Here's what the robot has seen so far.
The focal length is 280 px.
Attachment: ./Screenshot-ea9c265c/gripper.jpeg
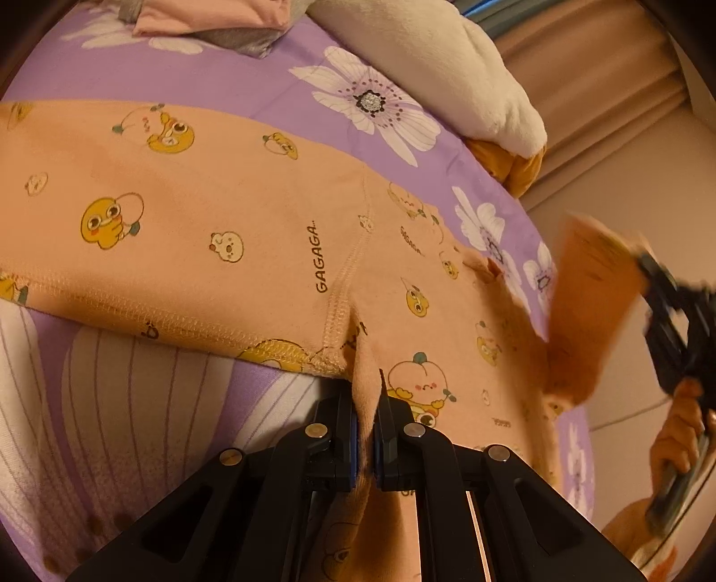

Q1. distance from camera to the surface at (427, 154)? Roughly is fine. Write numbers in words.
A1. three hundred seventy-four millimetres

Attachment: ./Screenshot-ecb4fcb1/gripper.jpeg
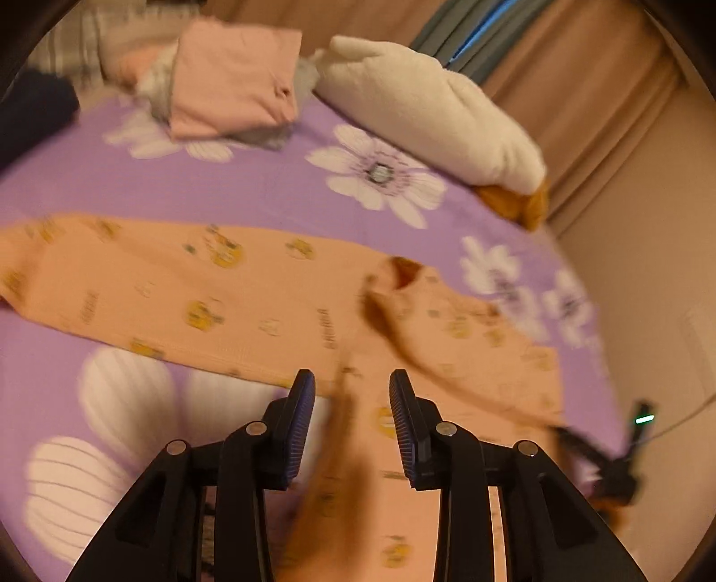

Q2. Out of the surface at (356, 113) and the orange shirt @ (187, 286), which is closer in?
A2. the orange shirt @ (187, 286)

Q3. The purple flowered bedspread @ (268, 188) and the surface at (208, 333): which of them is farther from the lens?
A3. the purple flowered bedspread @ (268, 188)

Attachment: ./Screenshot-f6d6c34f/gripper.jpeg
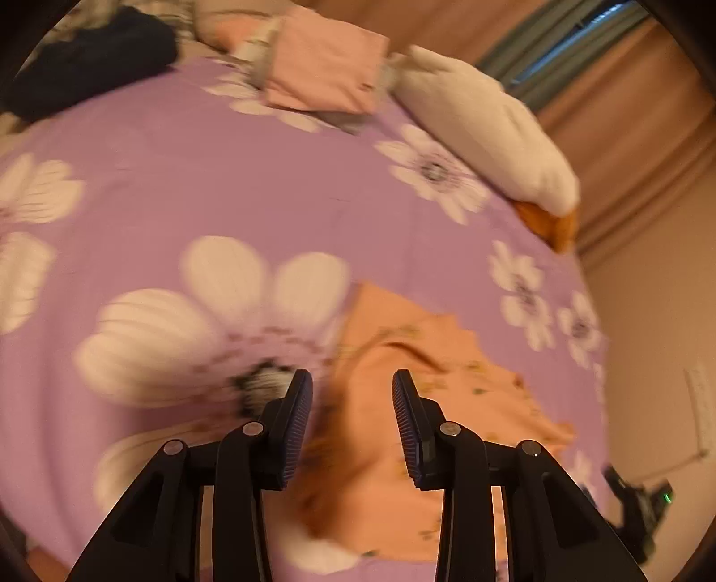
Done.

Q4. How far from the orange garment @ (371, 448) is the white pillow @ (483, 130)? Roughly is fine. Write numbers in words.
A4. five hundred fifty-three millimetres

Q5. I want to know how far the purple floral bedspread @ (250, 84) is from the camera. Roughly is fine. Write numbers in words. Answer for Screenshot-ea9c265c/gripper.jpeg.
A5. one hundred sixty-eight millimetres

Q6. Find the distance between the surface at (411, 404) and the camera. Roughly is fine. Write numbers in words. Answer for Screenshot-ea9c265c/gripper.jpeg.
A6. one hundred twenty-two millimetres

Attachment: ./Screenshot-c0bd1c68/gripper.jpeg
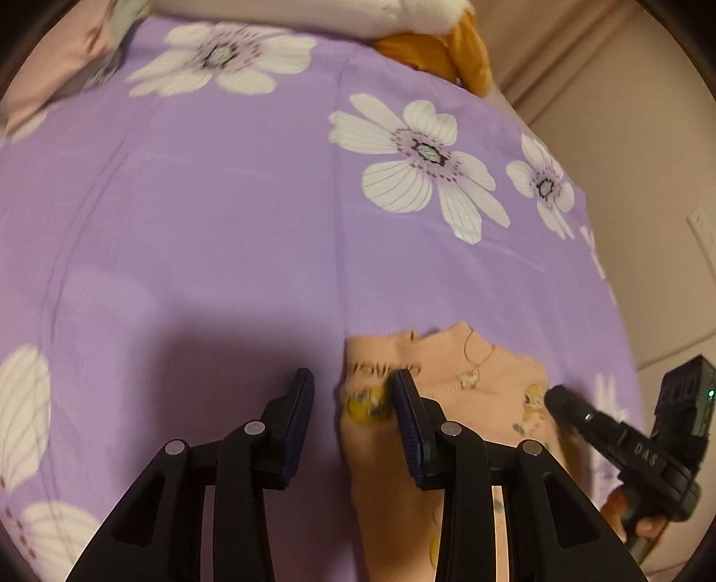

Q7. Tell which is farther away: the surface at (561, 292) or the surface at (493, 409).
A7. the surface at (561, 292)

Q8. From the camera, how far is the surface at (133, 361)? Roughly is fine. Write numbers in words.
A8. eighty-seven millimetres

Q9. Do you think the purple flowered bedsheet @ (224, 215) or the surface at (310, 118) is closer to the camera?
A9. the purple flowered bedsheet @ (224, 215)

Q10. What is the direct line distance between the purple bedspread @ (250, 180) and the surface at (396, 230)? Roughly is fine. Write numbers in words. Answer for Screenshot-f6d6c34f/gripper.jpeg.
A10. one hundred seventy-one millimetres

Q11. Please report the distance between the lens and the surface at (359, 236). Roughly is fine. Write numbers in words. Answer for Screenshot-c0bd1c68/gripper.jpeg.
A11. one hundred sixty-seven millimetres

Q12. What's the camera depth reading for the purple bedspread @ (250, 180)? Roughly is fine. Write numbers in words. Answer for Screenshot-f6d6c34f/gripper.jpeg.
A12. two hundred twenty-eight millimetres

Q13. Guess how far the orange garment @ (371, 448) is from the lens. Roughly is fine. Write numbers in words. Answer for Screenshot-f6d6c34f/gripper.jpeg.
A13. one hundred fifty-one millimetres

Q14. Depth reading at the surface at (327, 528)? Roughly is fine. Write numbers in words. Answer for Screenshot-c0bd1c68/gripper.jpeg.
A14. ninety millimetres

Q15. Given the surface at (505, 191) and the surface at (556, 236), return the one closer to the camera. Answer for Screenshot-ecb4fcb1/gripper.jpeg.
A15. the surface at (505, 191)

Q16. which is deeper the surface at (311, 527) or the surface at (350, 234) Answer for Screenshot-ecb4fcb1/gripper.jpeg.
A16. the surface at (350, 234)

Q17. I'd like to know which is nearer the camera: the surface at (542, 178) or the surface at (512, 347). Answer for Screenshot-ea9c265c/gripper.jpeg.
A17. the surface at (512, 347)

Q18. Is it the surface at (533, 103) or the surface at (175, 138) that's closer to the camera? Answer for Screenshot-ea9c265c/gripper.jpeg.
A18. the surface at (175, 138)

